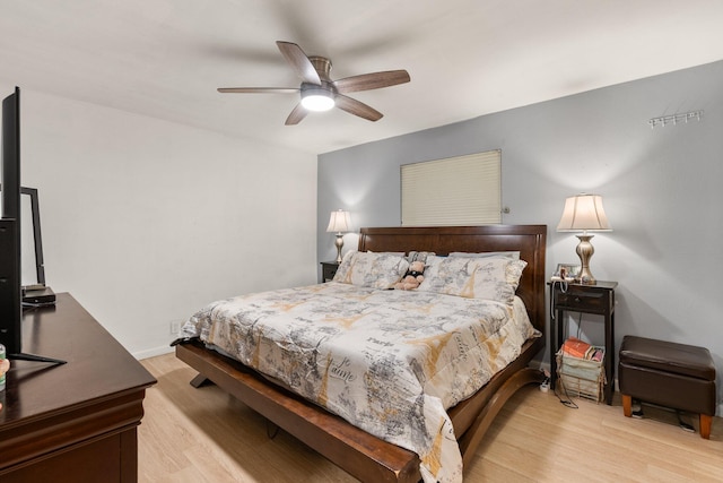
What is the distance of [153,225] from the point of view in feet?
11.3

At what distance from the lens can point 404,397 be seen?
148 cm

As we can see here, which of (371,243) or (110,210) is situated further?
(371,243)

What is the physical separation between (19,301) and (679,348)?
11.2ft

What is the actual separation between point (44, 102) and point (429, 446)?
3812 mm

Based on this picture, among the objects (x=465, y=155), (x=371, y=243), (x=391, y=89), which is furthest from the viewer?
(x=371, y=243)

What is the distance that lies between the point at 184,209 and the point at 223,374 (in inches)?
83.3

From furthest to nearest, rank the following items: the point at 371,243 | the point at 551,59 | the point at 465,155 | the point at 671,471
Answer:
1. the point at 371,243
2. the point at 465,155
3. the point at 551,59
4. the point at 671,471

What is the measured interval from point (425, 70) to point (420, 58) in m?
0.18

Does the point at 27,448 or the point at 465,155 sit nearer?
the point at 27,448

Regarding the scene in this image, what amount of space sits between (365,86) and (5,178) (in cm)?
182

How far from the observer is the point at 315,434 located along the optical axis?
5.37 ft

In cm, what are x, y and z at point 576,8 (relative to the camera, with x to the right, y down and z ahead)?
(113, -123, 181)

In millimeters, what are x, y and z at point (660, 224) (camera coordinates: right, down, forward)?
(2252, -128, 2588)

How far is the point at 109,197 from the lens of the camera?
3191mm

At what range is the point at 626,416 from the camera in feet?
7.72

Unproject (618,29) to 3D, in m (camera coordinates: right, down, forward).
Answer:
(1.50, -1.23, 2.01)

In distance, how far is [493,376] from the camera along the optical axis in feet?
6.92

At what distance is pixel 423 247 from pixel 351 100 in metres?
1.90

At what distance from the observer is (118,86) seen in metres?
2.72

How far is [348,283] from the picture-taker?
11.8 ft

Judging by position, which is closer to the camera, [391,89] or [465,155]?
[391,89]

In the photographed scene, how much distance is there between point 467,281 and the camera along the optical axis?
2910mm
